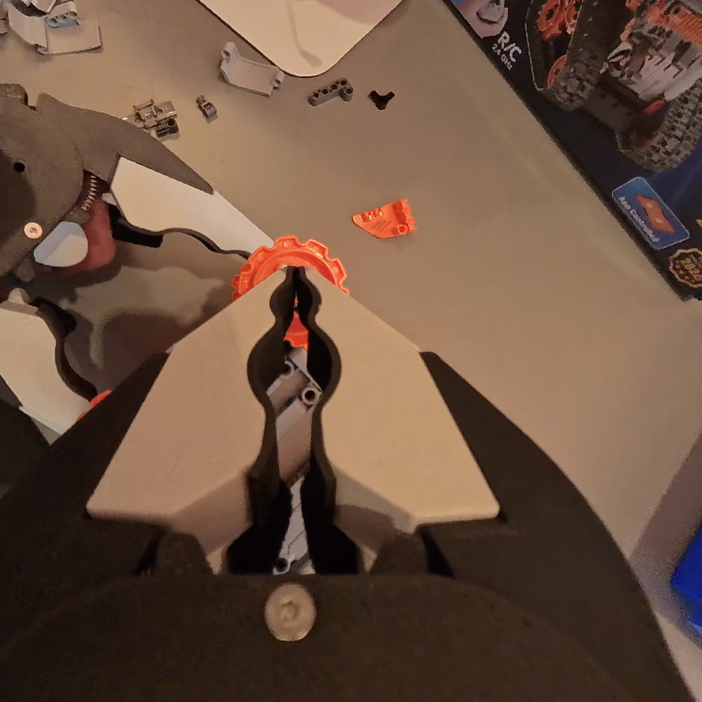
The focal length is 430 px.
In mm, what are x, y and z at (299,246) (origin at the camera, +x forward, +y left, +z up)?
(151, 19, 38)

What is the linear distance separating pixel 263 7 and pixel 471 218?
0.228 meters

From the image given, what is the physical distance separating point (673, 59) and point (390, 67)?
17.5cm

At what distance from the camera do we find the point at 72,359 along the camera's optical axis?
0.839 ft

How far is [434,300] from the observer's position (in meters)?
0.313

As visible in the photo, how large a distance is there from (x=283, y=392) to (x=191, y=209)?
8.9 cm

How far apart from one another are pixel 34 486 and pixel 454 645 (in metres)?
0.061

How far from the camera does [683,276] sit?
33.9cm

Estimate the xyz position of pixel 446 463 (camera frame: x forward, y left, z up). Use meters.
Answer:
(0.076, -0.015, -0.018)

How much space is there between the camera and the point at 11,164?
13.8cm

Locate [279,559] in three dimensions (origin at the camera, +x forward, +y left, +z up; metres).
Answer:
(0.269, 0.045, -0.123)

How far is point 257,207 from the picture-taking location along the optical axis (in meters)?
0.292

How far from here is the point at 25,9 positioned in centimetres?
26.1

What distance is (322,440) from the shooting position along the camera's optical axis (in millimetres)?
77

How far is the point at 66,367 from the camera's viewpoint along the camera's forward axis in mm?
177

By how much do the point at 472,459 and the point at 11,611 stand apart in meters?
0.068

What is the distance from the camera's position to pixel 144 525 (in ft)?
0.201
